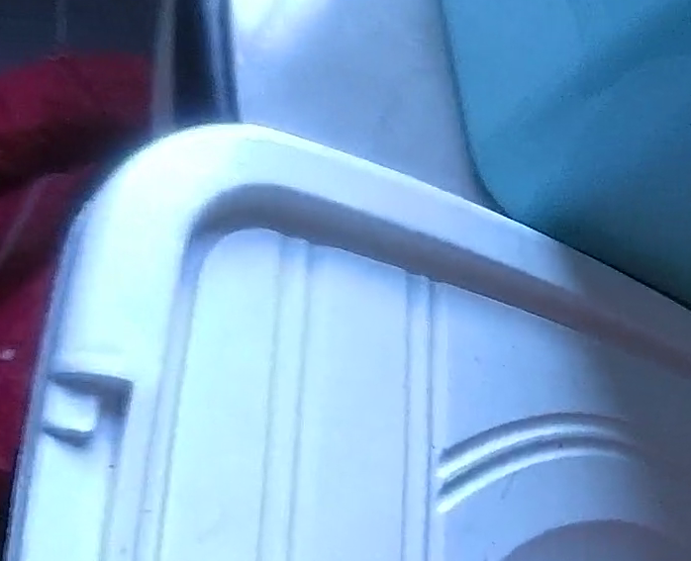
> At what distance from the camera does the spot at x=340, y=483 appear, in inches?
5.4 inches.
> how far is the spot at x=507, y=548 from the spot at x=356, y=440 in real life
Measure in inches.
1.8 inches.
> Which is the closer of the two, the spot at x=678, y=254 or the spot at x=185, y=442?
The spot at x=185, y=442.
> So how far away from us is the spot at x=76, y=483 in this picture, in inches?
4.4 inches.
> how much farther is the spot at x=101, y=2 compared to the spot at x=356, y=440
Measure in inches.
16.9 inches.
